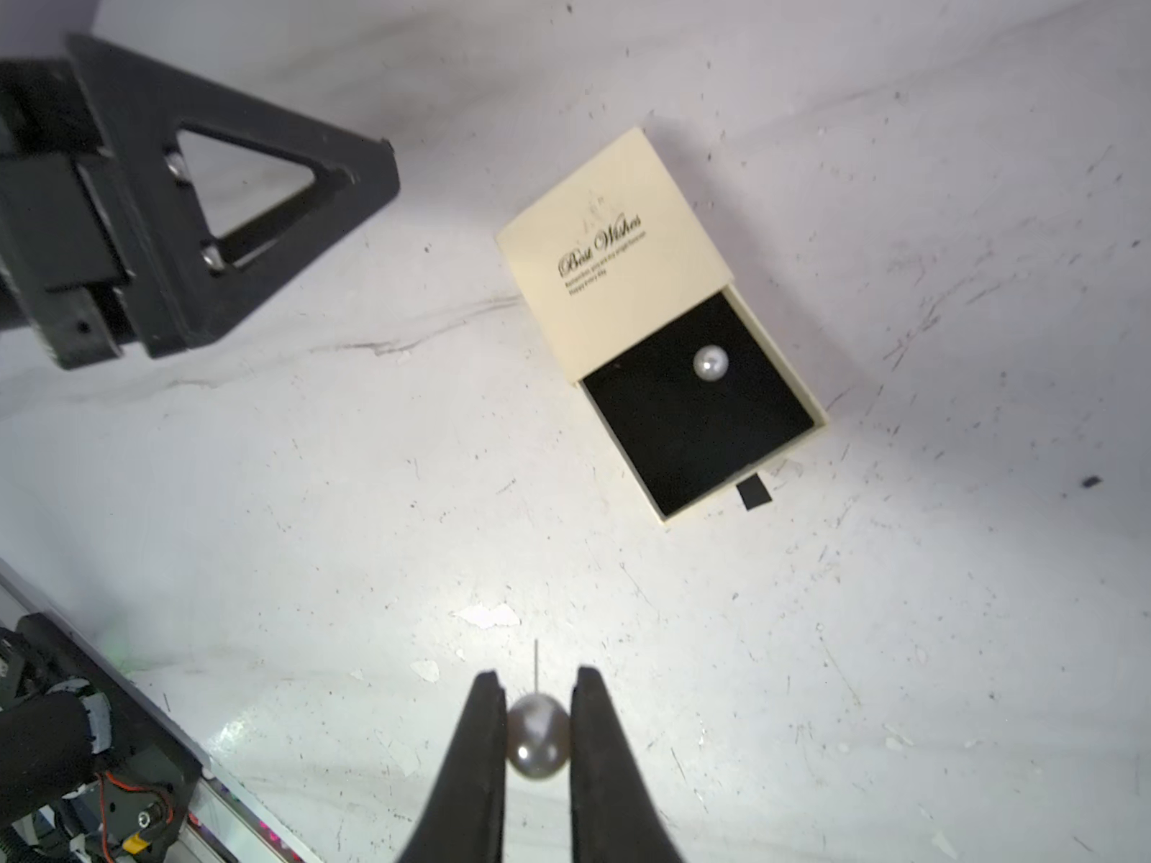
**Question:** how long the box in real life
Options: 4.9 cm | 25.1 cm | 8.4 cm | 14.6 cm
**Answer:** 14.6 cm

**Question:** Can you estimate how wide the box actually is?
Options: 16.6 cm | 3.6 cm | 7.7 cm
**Answer:** 7.7 cm

